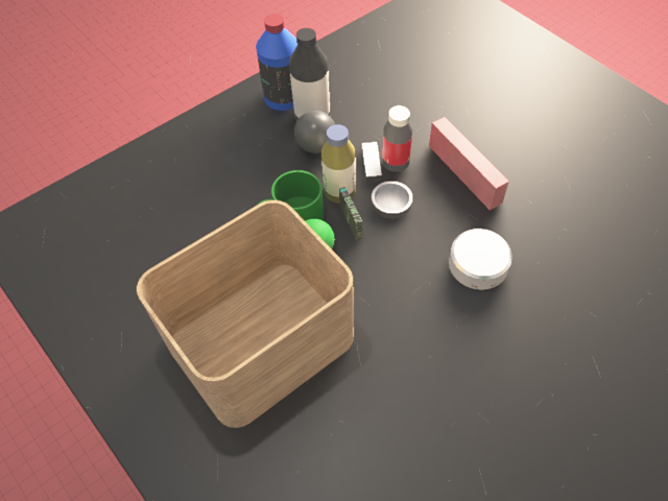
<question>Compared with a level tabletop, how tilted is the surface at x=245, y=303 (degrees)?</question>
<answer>About 0°</answer>
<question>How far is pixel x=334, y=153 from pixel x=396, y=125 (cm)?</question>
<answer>About 11.0 cm</answer>
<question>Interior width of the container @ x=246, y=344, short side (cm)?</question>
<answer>About 16.0 cm</answer>
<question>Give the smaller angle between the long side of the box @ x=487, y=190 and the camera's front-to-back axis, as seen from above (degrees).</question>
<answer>About 29°</answer>
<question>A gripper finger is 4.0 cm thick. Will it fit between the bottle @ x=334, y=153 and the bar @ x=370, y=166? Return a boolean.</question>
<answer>False</answer>
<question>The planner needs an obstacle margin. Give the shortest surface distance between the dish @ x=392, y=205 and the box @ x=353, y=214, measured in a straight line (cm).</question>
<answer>About 3.5 cm</answer>
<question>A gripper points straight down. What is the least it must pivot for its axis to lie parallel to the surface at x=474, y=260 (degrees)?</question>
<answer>About 90°</answer>
